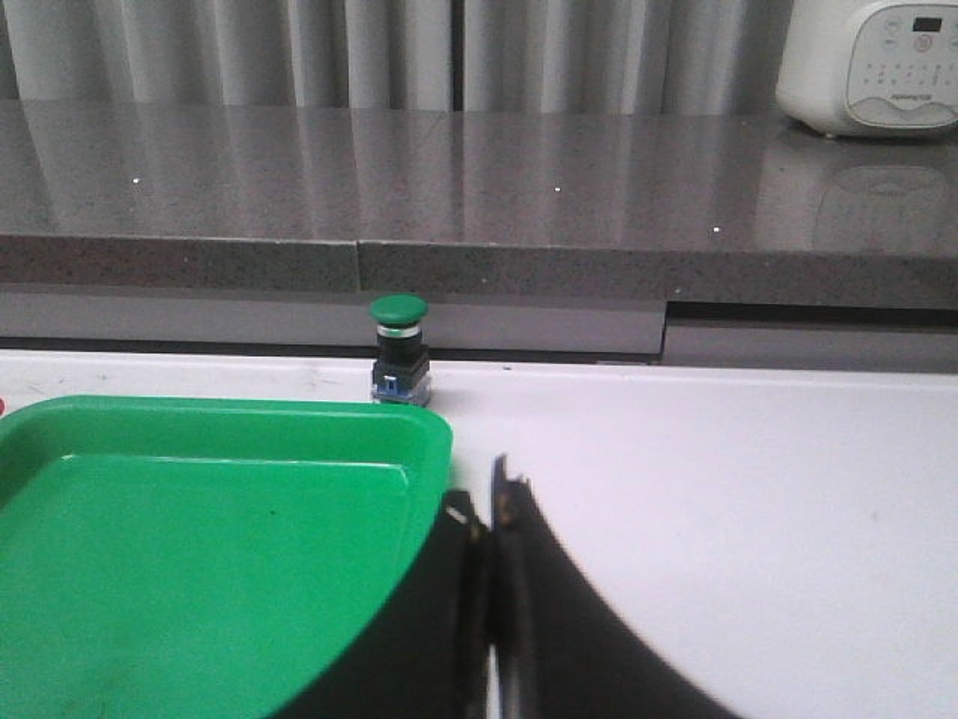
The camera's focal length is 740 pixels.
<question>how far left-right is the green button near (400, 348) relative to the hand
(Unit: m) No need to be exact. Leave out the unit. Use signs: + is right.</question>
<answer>-0.05</answer>
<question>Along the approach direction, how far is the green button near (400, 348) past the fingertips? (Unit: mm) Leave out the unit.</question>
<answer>337</answer>
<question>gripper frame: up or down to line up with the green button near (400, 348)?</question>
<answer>down</answer>
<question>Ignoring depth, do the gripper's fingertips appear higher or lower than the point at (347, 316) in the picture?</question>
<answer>lower</answer>
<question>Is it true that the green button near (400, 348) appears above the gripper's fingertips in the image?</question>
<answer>yes</answer>
